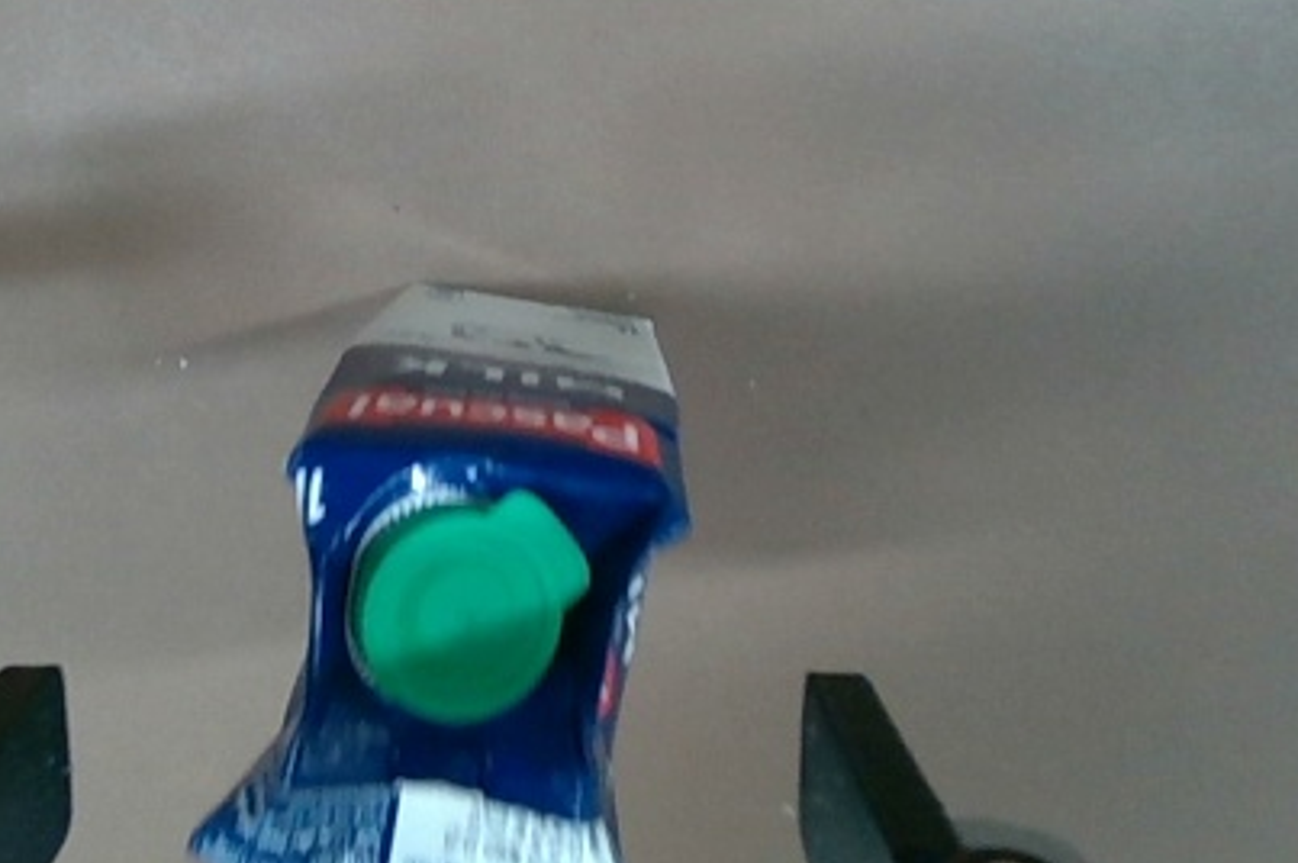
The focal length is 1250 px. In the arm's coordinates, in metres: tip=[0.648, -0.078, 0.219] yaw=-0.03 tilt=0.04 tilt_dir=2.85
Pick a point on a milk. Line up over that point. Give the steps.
Milk: at (468, 661)
Where the gripper would land: (444, 700)
Gap right in the image: about 0.003 m
Gap up in the image: about 0.005 m
Image right, in the arm's axes = (cos(yaw), sin(yaw)) = (cos(-0.03), sin(-0.03)) = (1.000, -0.030)
Image up, in the arm's axes = (-sin(yaw), cos(yaw)) = (0.030, 1.000)
Move = gap right * image right + gap up * image up = 0.003 * (1.000, -0.030) + 0.005 * (0.030, 1.000) = (0.003, 0.005) m
New position = tip + move = (0.648, -0.078) + (0.003, 0.005) = (0.651, -0.073) m
Distance to move = sqrt(0.003^2 + 0.005^2) = 0.006 m
Lined up to begin with (within 0.02 m)? 0.006 < 0.02, so yes
